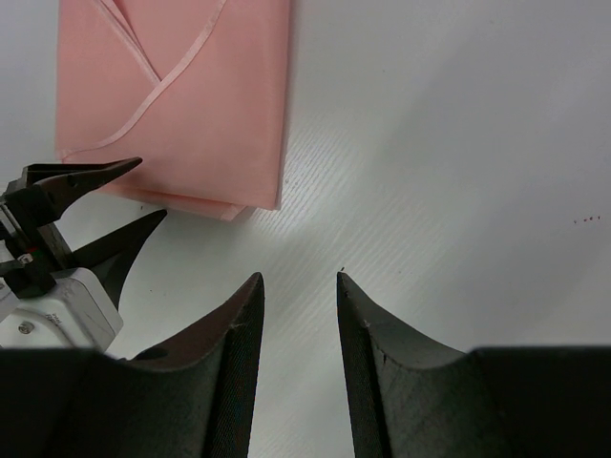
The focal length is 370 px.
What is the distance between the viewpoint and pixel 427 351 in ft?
0.247

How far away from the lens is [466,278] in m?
0.245

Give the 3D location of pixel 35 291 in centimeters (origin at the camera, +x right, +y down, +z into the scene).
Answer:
(-14.2, 3.3, 19.5)

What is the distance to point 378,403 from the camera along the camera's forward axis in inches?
2.75

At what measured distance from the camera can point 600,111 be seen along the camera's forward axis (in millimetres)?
214

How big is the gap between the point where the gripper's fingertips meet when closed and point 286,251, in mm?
142

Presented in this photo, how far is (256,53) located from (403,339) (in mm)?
264

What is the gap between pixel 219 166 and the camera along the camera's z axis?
30.6 centimetres

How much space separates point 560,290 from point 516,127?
10.4cm

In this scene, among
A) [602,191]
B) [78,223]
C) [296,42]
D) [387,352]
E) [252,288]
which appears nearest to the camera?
[387,352]

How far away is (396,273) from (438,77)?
0.439ft

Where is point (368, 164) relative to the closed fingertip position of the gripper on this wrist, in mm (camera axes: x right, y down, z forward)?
(48, -67, 114)

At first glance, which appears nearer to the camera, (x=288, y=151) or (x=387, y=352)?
(x=387, y=352)

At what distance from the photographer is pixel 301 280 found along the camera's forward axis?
0.288 m

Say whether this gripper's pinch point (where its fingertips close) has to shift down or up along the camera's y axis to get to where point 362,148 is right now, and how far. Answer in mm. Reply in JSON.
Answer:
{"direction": "up", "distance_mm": 78}

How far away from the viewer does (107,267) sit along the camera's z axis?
10.09 inches

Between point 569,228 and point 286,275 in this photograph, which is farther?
point 286,275

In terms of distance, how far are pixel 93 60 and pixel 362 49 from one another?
10.04 inches

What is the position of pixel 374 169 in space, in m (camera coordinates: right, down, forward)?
(0.050, -0.042, 0.262)

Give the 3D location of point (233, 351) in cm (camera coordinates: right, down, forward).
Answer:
(-1.6, 2.8, 8.5)

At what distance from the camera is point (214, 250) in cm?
31.4

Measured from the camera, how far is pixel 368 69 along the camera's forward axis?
10.19 inches

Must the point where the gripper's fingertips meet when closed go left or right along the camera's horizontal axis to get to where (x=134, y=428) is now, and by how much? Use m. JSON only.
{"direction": "left", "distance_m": 0.018}

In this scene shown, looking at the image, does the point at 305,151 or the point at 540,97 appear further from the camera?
the point at 305,151

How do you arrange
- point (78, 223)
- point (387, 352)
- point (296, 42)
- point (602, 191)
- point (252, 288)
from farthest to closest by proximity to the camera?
point (78, 223)
point (296, 42)
point (602, 191)
point (252, 288)
point (387, 352)

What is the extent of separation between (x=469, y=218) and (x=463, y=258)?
0.026 metres

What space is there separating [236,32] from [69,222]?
24.8 cm
